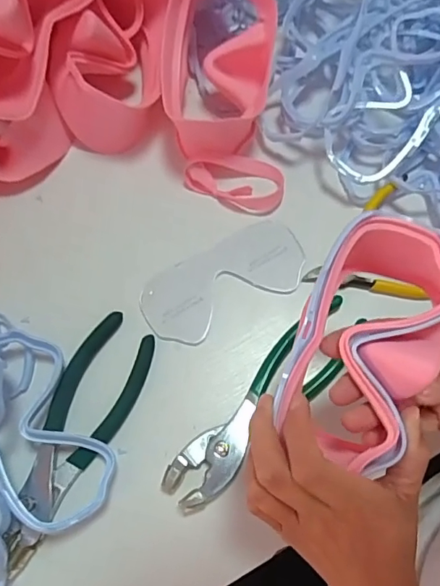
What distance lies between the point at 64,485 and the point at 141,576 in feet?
0.287

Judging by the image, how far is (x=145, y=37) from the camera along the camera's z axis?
0.494 metres

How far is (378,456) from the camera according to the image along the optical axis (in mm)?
247

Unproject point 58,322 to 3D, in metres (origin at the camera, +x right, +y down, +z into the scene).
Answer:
(-0.131, 0.027, 0.414)

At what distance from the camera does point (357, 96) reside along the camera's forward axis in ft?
1.470

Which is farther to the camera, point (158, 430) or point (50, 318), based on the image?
point (50, 318)

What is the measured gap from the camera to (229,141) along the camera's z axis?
444mm

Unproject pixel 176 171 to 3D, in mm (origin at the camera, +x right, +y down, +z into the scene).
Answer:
(-36, -99, 461)

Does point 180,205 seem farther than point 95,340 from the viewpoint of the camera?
Yes

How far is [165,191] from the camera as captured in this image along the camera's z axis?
45.7cm

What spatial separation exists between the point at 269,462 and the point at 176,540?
0.149 metres

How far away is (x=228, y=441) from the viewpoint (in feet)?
1.169

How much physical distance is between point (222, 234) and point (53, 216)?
0.477 ft

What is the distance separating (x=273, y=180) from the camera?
1.494ft

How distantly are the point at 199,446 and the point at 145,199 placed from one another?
22.1 centimetres

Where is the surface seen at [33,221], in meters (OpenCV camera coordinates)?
(-0.157, -0.056, 0.448)

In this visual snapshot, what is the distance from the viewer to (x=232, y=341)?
1.312 ft

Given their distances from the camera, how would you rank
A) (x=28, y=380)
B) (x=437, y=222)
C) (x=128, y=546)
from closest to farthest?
(x=128, y=546) → (x=28, y=380) → (x=437, y=222)

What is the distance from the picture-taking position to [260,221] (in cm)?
43.9

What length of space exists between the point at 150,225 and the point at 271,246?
0.105 meters

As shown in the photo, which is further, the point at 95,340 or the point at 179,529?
the point at 95,340

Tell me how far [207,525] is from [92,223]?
0.886 feet

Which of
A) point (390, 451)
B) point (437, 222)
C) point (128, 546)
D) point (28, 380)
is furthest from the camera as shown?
point (437, 222)
